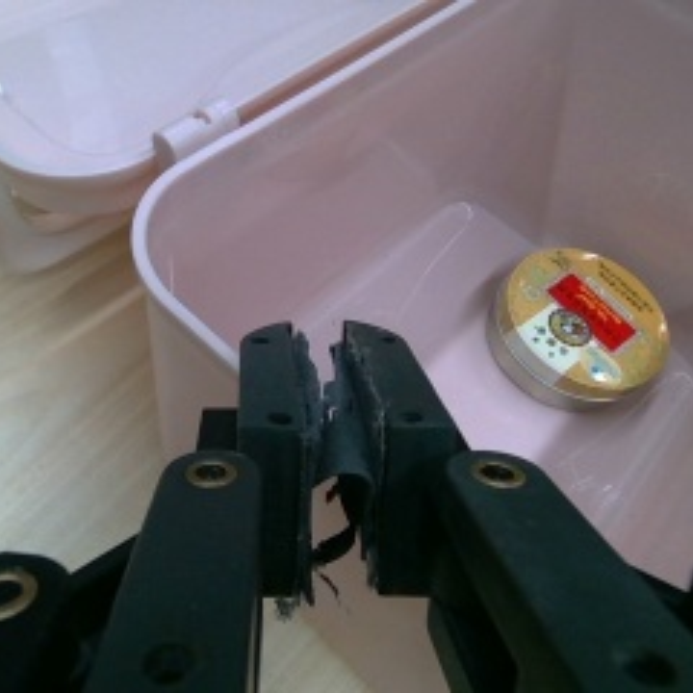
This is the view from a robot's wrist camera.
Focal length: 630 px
If the arm reached for the image centre instead of the lid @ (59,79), which way would it be off from the lid, left or right? -> Right.
To shove the round tin @ (578,333) toward the middle of the image, which side of it do you press on, right or left? -> Right.
